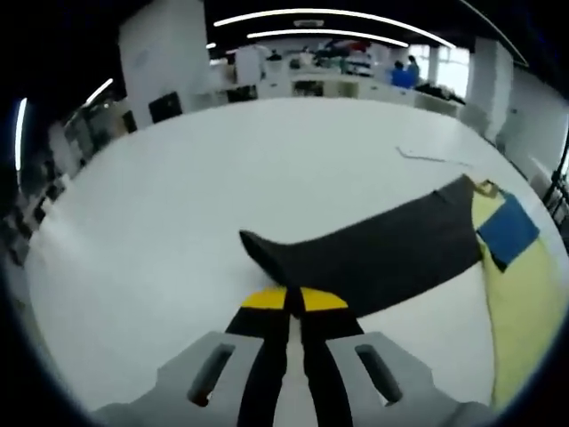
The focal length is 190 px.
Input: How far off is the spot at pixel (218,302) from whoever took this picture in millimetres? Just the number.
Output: 162
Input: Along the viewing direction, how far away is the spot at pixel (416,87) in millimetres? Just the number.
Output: 1737
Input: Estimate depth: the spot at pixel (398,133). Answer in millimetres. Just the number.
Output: 447
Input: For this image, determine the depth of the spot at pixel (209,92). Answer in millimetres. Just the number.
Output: 1792
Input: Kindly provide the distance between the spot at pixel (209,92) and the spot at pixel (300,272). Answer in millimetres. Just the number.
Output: 2399
